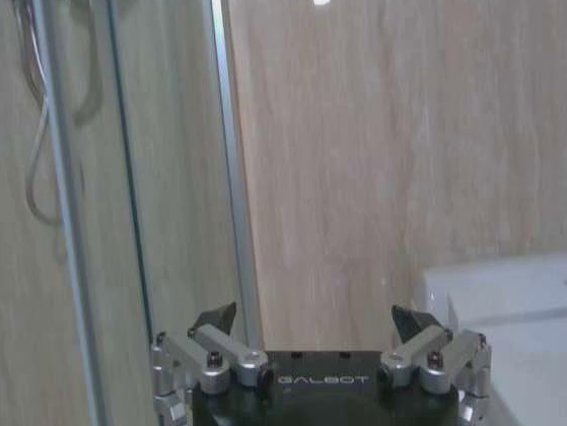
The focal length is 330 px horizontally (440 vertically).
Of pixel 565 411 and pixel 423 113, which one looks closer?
pixel 565 411

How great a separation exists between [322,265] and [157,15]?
49.7 centimetres

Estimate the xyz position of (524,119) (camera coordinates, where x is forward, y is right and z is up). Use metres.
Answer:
(0.570, 0.449, 0.131)

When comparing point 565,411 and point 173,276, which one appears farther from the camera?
point 173,276

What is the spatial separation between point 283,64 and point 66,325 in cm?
63.0

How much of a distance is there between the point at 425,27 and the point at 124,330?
777mm

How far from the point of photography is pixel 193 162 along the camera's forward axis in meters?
0.664

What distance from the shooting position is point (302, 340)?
0.671 meters

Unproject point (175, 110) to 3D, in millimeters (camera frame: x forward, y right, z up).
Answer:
(664, -215, 155)

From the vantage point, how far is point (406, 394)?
0.114 metres

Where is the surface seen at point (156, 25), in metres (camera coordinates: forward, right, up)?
(0.656, -0.251, 0.279)

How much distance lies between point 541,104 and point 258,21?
557mm

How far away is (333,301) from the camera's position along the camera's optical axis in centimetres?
66.0

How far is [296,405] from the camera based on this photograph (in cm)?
11.0

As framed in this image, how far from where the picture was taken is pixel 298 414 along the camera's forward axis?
107mm

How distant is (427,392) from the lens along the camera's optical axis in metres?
0.115

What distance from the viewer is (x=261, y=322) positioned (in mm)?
682

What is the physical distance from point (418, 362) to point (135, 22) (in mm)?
723

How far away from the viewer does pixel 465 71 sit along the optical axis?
58.9 centimetres

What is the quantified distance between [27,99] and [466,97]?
87.9cm

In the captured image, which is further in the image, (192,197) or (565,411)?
(192,197)
